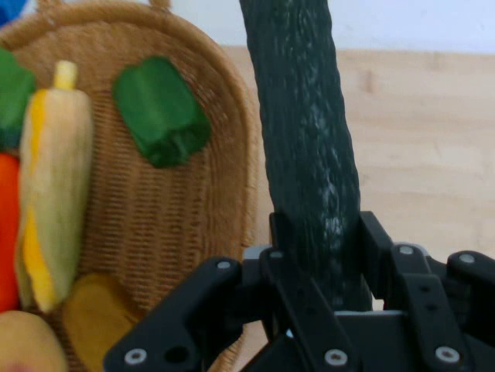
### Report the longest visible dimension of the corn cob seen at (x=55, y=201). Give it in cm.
20.7 cm end to end.

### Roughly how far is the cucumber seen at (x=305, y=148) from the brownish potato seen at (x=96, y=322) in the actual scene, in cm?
Roughly 25.0 cm in a straight line.

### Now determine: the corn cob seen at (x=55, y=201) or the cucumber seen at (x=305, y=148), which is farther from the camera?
I'd go with the corn cob.

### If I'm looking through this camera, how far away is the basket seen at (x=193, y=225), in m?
I'd say 0.414 m.

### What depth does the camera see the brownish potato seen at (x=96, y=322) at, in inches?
Its depth is about 13.9 in.

